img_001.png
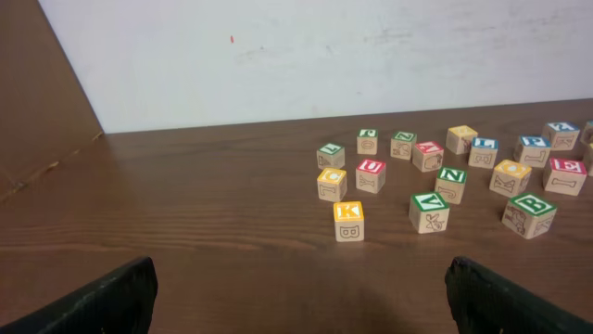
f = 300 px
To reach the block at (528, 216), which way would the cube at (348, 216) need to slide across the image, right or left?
right

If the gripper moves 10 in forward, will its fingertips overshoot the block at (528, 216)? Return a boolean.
true

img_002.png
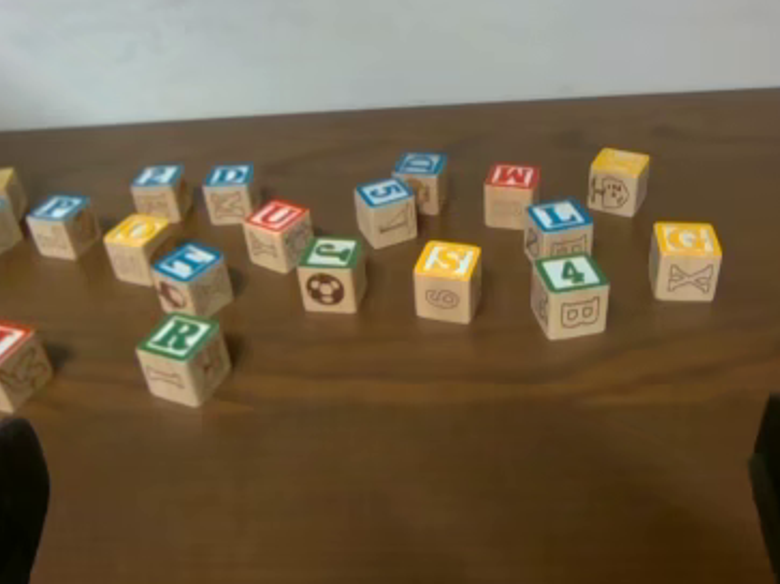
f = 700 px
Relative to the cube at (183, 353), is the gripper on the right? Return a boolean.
true

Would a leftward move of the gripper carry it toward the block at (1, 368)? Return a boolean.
true

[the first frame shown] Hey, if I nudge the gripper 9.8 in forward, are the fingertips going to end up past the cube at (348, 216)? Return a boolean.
true

